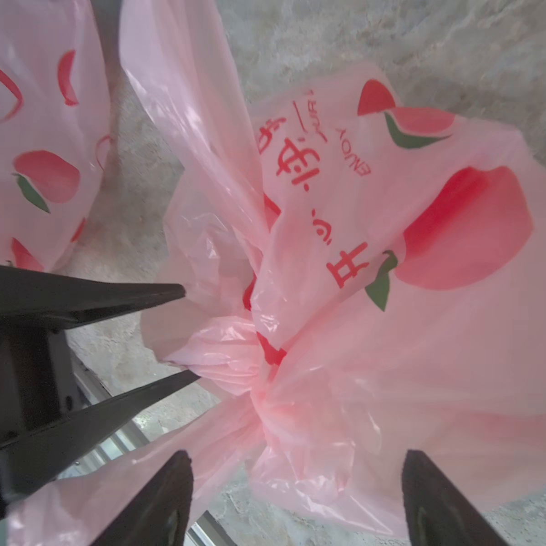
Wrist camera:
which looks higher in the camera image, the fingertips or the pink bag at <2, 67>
The pink bag at <2, 67>
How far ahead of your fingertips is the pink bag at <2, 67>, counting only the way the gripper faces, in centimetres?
29.2
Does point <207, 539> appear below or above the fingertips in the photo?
Below
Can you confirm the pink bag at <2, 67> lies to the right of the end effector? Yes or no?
No
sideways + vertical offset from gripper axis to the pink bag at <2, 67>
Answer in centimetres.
left: 29.1 and up: 13.5
